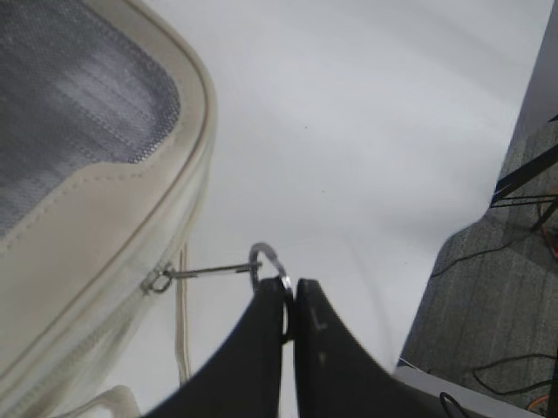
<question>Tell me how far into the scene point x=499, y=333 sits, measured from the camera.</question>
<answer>approximately 113.9 cm</answer>
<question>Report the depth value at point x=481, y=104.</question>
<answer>approximately 37.9 cm</answer>
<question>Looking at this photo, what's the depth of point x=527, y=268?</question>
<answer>approximately 125.3 cm</answer>
